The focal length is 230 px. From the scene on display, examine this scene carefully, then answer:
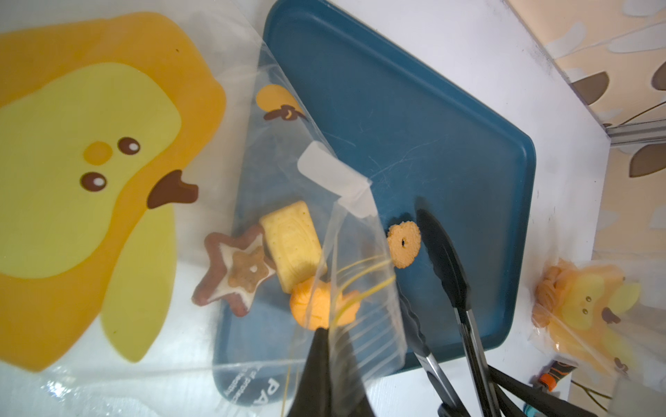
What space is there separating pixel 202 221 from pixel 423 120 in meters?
0.207

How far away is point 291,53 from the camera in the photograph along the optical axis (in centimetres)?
16.3

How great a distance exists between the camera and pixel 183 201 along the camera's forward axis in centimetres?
14.0

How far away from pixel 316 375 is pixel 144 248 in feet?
0.406

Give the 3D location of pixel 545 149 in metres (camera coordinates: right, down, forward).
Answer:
(0.336, -0.084, 0.365)

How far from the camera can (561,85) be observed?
37.7 cm

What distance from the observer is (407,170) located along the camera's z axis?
0.719 feet

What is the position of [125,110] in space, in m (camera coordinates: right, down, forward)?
(-0.106, -0.046, 0.119)

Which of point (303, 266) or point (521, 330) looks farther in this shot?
point (521, 330)

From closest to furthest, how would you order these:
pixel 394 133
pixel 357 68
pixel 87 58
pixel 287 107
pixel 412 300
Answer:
pixel 87 58, pixel 287 107, pixel 357 68, pixel 394 133, pixel 412 300

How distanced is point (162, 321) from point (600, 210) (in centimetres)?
78.7

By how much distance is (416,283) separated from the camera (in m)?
0.236

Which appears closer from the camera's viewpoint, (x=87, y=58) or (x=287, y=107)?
(x=87, y=58)

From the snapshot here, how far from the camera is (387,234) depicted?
210mm

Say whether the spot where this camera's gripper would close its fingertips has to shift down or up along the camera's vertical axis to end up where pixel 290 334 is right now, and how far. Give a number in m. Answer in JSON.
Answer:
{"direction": "down", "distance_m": 0.038}

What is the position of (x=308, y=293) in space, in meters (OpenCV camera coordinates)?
(-0.016, 0.056, 0.162)

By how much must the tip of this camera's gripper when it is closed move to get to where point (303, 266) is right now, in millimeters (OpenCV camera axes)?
(-20, -11, 70)

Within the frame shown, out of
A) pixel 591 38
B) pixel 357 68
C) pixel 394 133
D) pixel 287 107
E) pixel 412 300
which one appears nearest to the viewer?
pixel 287 107

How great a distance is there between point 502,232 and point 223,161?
34.5 centimetres

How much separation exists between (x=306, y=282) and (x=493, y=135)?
11.13 inches

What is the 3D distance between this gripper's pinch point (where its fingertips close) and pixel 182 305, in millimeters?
107

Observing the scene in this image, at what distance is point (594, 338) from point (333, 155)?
1.445 feet

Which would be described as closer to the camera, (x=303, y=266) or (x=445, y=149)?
(x=303, y=266)

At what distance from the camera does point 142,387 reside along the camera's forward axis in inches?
5.59

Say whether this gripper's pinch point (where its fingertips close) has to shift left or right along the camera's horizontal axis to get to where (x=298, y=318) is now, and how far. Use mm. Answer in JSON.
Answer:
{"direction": "left", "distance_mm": 24}

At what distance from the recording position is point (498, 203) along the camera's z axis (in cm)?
30.1

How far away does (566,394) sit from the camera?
0.481 m
